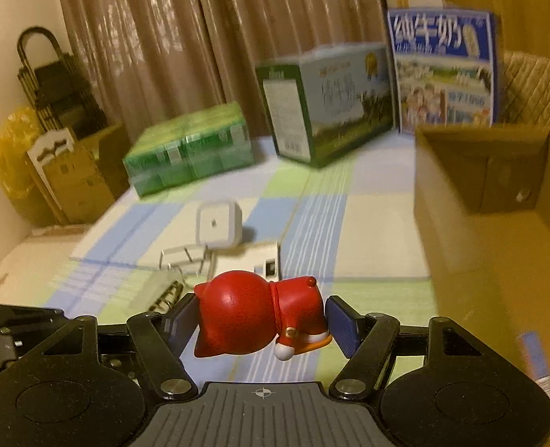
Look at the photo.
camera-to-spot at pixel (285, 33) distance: 123.1 cm
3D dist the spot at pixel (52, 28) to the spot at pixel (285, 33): 160.4 cm
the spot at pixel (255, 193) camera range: 51.5 cm
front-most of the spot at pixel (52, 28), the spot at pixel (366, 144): The spot at pixel (366, 144)
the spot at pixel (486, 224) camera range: 32.5 cm
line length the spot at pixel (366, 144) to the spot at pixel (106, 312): 56.4 cm
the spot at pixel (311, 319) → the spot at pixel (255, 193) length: 39.8 cm
